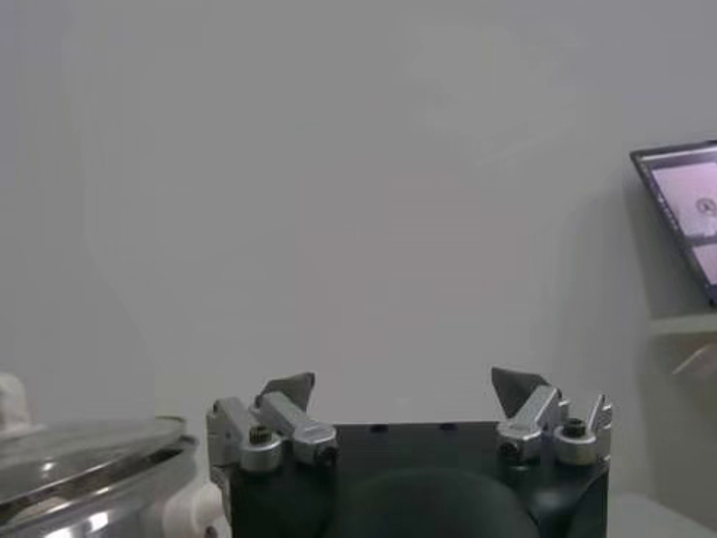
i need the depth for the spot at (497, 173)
Somewhere near 28.5 in.
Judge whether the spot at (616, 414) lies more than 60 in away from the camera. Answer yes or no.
no
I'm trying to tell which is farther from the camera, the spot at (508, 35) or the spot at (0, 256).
The spot at (508, 35) is the more distant one.
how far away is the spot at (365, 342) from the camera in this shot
That's 26.6 in.
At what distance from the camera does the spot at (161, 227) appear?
I'd estimate 26.6 in.
